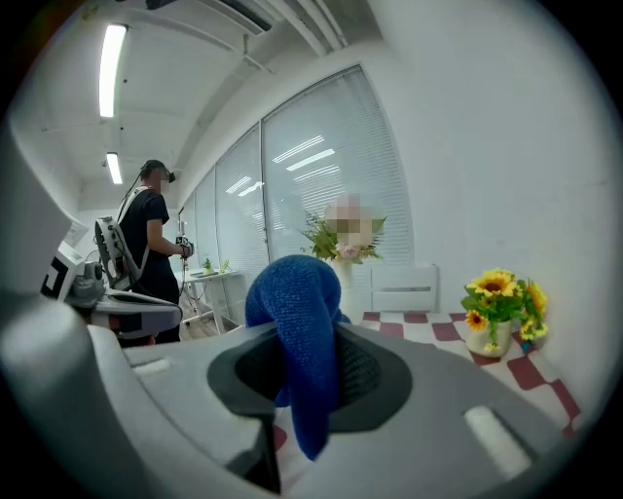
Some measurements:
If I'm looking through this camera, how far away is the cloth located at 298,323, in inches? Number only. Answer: 3.1
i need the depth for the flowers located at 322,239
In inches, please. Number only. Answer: 15.0
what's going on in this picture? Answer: a gripper holds a piece of blue fabric near a table with flowers on it, while a person wearing a backpack-like rig stands in the background of a white room.
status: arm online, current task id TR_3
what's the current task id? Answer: the current task id is TR_3.
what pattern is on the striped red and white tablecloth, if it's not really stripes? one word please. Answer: checkered
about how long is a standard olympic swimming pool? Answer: 50 metres
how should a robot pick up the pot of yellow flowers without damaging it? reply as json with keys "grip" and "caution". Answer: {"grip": "hold the pot gently around its sides and keep it upright", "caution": "avoid squeezing or bending the petals and stems"}
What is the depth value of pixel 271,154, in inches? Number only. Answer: 46.8
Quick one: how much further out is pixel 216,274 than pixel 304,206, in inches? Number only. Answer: 12.3
